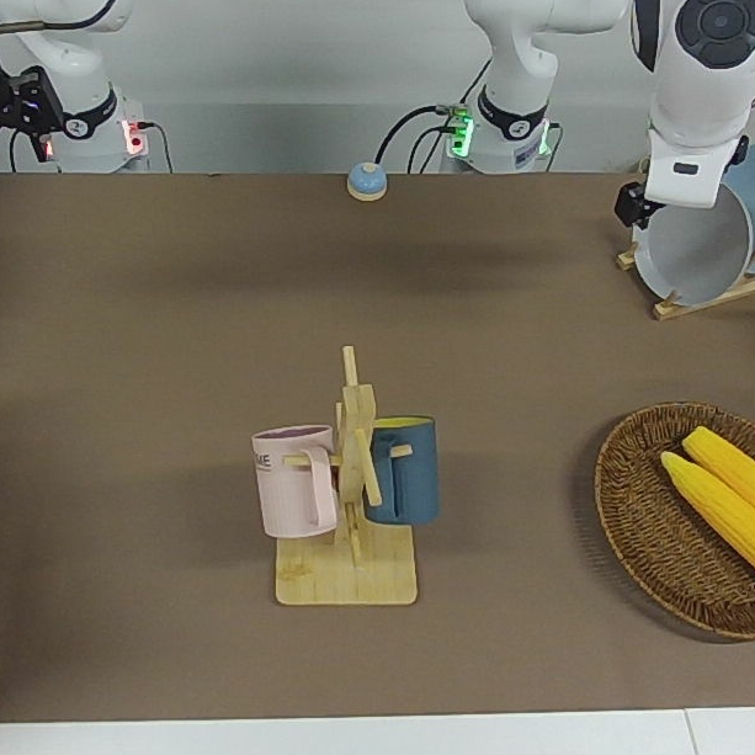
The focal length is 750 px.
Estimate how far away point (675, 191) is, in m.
0.742
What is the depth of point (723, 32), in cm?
61.7
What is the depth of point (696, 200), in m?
0.737
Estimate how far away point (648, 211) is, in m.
0.880
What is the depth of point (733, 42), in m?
0.614
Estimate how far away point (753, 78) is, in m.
0.637
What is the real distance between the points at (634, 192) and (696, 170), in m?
0.112
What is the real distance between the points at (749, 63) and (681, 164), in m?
0.133
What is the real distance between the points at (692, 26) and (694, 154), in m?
0.148
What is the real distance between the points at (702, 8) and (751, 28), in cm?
4.2
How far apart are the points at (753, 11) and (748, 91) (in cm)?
6.9
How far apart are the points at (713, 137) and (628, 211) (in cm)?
16.5
